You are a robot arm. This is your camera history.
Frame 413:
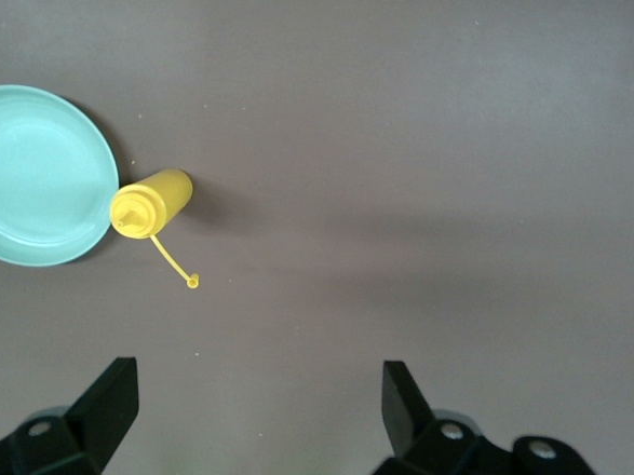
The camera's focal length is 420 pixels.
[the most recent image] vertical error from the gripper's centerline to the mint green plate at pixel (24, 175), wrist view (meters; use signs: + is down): -0.072
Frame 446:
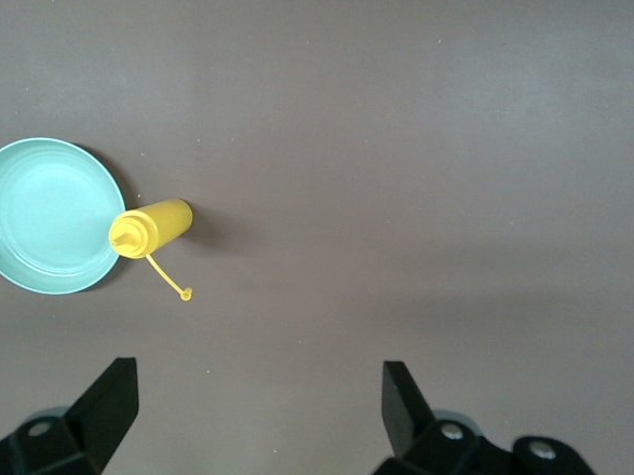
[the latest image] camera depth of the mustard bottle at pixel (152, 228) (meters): 0.399
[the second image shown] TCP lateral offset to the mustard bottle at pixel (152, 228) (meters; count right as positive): -0.119
